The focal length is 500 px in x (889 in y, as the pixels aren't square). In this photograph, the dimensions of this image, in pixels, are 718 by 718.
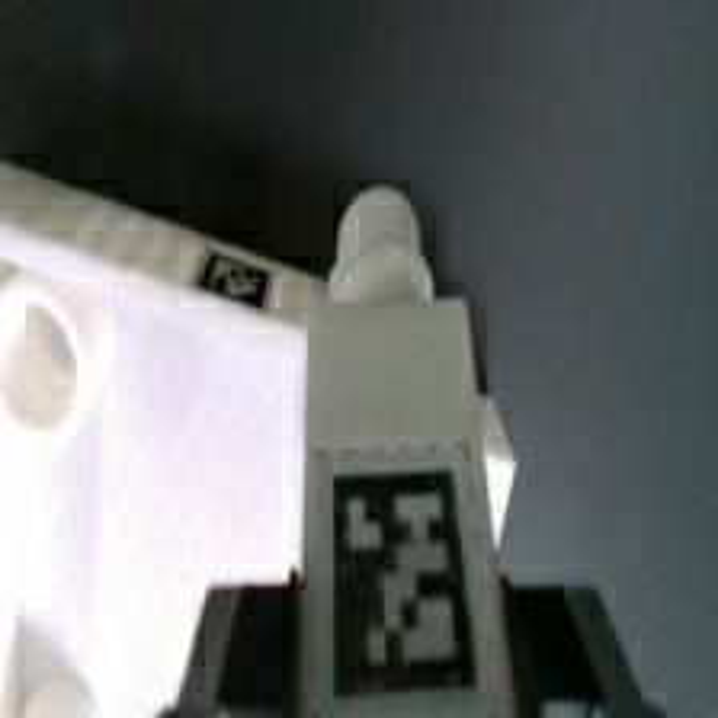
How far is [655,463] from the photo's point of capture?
21.5 centimetres

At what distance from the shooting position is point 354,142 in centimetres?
17.8

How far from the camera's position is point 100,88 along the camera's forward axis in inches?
6.68

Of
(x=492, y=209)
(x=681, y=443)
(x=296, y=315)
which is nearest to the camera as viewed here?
(x=296, y=315)

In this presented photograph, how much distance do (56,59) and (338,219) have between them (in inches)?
3.83

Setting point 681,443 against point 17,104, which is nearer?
point 17,104

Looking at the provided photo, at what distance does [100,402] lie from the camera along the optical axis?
192mm

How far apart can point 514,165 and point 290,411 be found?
0.099 meters

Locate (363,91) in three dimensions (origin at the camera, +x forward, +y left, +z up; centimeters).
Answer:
(17.4, 0.0, 5.1)

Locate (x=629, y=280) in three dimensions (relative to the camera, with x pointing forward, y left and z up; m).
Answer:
(0.196, -0.102, 0.016)

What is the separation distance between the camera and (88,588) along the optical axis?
209mm

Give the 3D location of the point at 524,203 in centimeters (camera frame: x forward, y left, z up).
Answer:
(18.6, -5.9, 3.1)

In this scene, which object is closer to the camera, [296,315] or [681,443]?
[296,315]

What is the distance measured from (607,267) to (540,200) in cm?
3.2

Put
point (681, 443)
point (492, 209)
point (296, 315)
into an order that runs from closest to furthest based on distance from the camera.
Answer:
point (296, 315)
point (492, 209)
point (681, 443)

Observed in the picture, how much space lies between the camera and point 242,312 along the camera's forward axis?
0.156m

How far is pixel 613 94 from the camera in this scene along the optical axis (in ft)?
0.588

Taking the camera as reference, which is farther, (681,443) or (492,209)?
(681,443)

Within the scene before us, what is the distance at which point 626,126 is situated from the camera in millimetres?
182

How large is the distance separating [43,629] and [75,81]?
129 millimetres

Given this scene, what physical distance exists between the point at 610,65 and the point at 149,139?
16.0cm

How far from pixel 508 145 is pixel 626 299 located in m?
0.061

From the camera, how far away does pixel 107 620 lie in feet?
0.699
